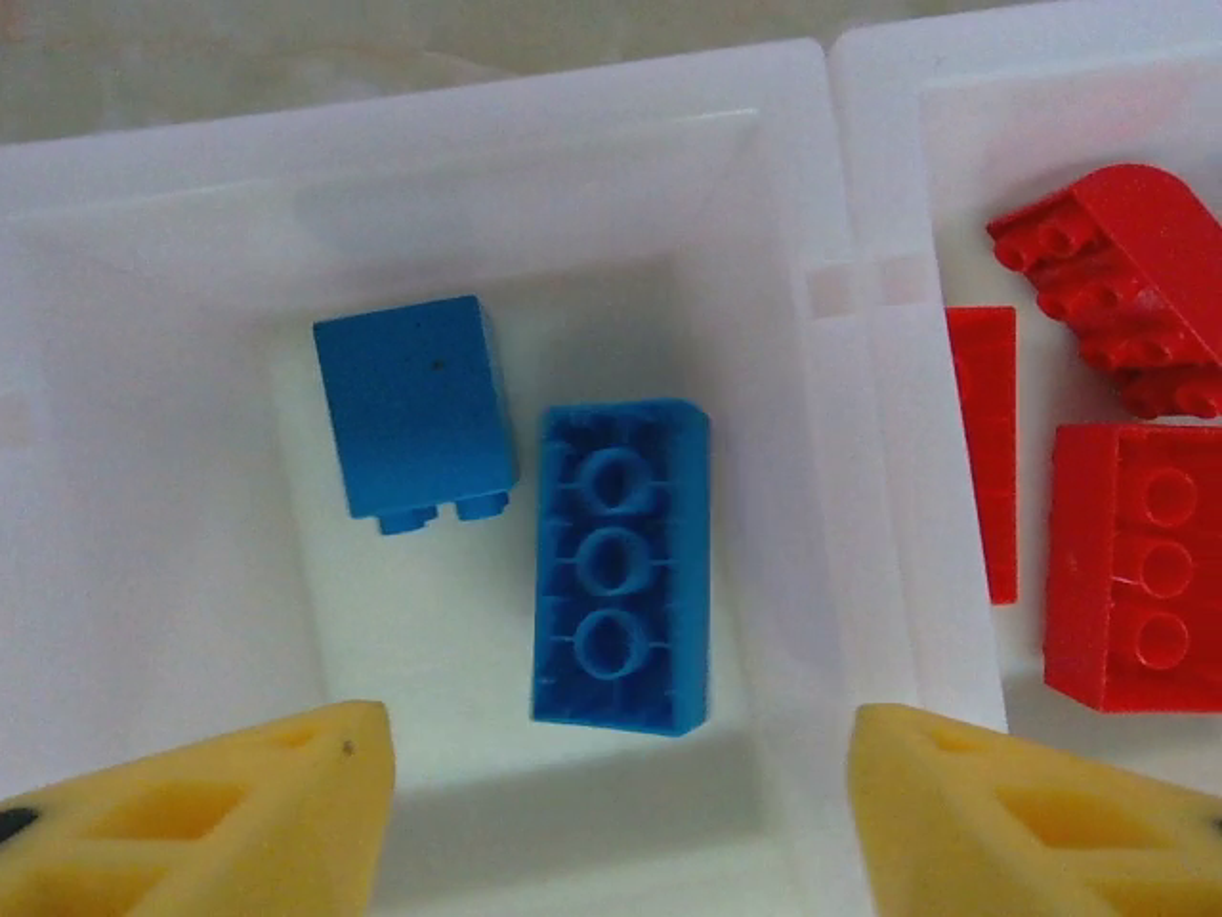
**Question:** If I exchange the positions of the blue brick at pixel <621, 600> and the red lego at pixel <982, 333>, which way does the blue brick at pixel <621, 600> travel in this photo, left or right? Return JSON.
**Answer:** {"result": "right"}

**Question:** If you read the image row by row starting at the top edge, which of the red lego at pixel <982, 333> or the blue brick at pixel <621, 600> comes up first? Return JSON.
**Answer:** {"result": "the red lego"}

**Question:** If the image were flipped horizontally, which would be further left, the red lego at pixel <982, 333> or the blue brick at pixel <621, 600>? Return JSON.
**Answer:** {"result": "the red lego"}

